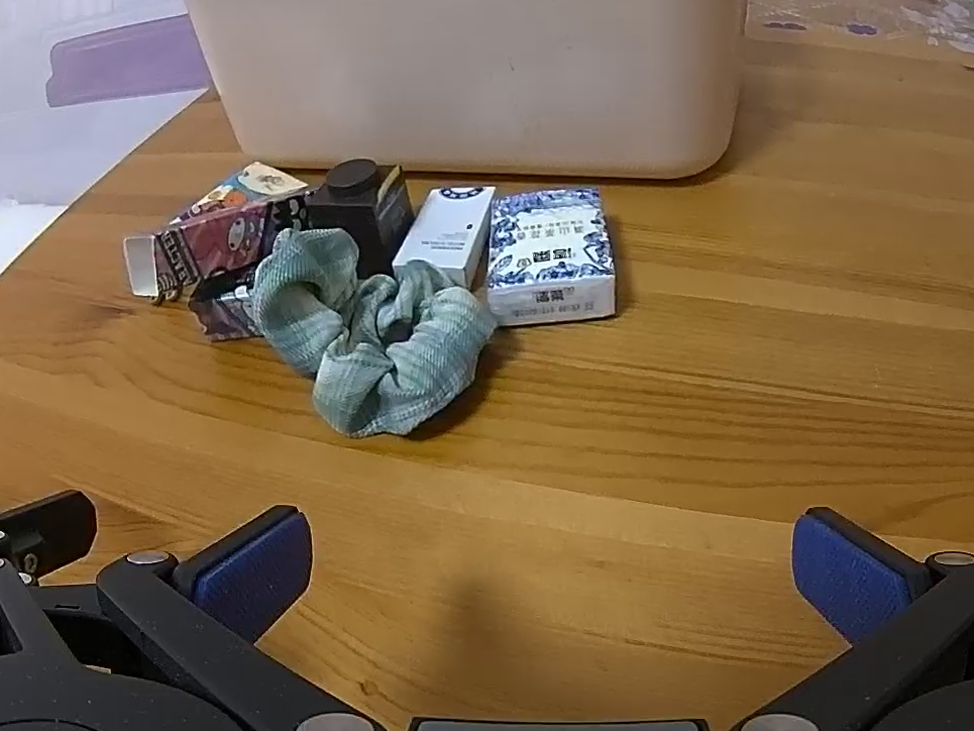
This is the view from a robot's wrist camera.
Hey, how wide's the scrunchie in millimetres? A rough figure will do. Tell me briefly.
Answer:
Best guess: 81 mm.
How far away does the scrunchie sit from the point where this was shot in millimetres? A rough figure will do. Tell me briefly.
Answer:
Close to 272 mm.
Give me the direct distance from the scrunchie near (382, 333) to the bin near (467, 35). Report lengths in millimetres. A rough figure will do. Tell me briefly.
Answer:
About 138 mm apart.
